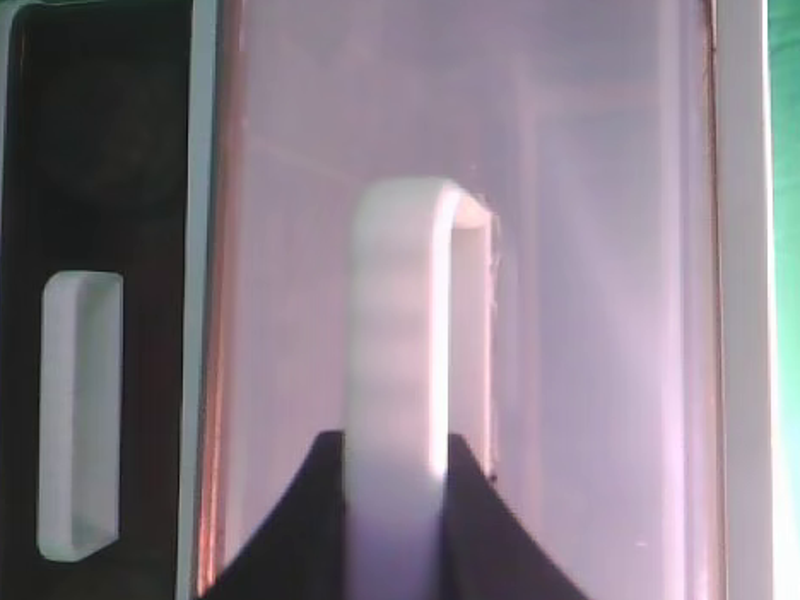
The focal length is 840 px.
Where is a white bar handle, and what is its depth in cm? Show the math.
Location: (82, 303)
Edge pixels: (77, 560), (82, 272)
Apparent span = √((82 − 77)² + (560 − 272)²) = 288 px
True span ≈ 9.3 cm
Depth = focal length × true span / apparent span = 840 × 9.3 / 288 = 27.1 cm
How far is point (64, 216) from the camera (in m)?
0.295
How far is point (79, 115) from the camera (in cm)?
30.0
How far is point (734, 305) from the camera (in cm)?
24.1
